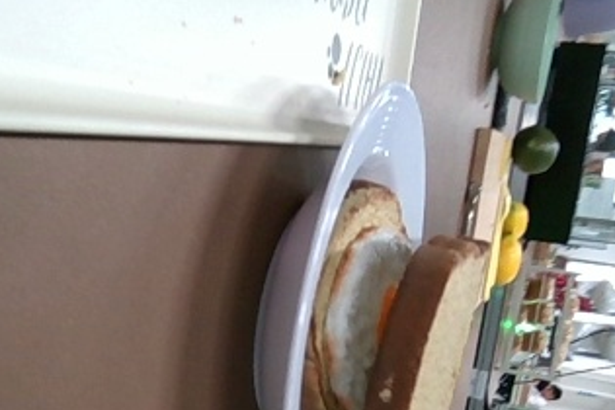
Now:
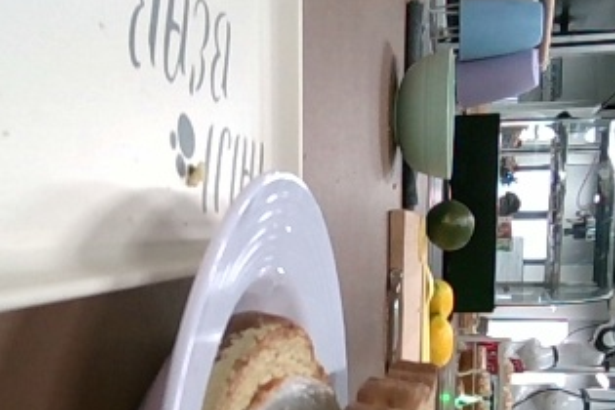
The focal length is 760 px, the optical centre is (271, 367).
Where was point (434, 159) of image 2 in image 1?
[527, 84]
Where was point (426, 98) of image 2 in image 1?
[528, 24]
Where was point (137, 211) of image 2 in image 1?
[303, 98]
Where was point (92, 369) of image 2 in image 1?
[267, 194]
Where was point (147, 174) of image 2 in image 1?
[311, 75]
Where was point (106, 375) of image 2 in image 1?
[273, 200]
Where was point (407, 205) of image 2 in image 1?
[495, 125]
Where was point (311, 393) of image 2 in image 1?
[395, 242]
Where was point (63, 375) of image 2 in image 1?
[254, 192]
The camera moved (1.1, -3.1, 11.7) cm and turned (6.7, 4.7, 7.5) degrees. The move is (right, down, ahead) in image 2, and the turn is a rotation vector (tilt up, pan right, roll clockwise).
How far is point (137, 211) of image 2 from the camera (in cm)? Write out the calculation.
Match in image 1: (303, 98)
Lens distortion: small
Without the rotation = (303, 98) rotated by (-6.7, -4.7, -7.5) degrees = (212, 196)
Parallax in x = 212 - 137 = 75 px
Pixels from centre = 212 - 271 = -59 px
Depth = (focal length * move right - pixels from centre * move ahead) / parallax = (760 * 1.1 - (-59) * 11.7) / 75 = (836 - (-690.3)) / 75 = 1526.3 / 75 = 20.4 cm
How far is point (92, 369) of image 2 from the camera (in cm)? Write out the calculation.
Match in image 1: (267, 194)
Lens distortion: small
Without the rotation = (267, 194) rotated by (-6.7, -4.7, -7.5) degrees = (189, 291)
Parallax in x = 189 - 92 = 97 px
Pixels from centre = 189 - 271 = -82 px
Depth = (focal length * move right - pixels from centre * move ahead) / parallax = (760 * 1.1 - (-82) * 11.7) / 97 = (836 - (-959.4)) / 97 = 1795.4 / 97 = 18.5 cm
